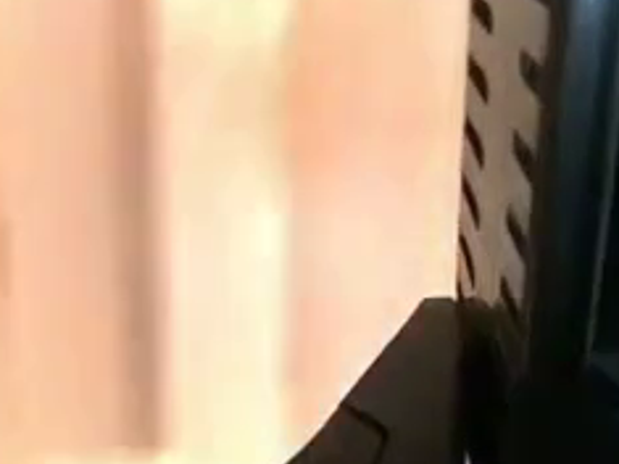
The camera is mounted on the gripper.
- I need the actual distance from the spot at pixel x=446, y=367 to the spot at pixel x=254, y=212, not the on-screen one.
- 17.1 centimetres
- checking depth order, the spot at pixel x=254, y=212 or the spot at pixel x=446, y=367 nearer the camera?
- the spot at pixel x=446, y=367
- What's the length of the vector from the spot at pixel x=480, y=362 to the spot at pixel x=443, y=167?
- 16.5 centimetres
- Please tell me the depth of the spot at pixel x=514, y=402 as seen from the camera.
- 7.8 centimetres
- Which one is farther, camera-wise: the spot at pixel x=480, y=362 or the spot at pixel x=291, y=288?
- the spot at pixel x=291, y=288
